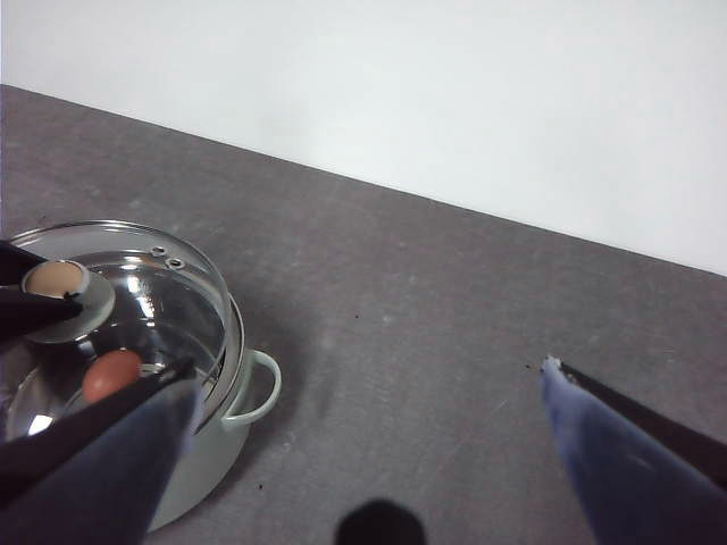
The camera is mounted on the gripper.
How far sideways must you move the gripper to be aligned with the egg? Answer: I'd say 0.213 m to the left.
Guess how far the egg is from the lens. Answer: 0.419 m from the camera.
